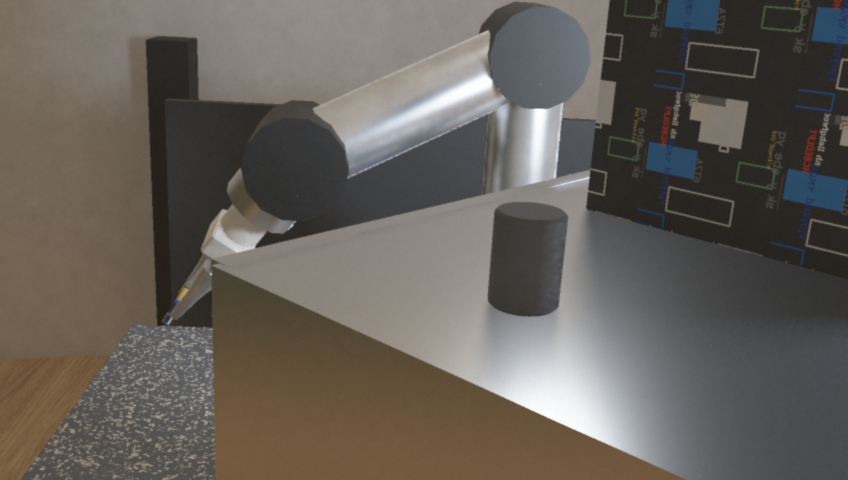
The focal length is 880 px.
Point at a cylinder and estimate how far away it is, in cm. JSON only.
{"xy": [527, 258], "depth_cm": 30.0}
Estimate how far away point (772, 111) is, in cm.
37.4
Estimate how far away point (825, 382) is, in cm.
26.9
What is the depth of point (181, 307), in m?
0.94
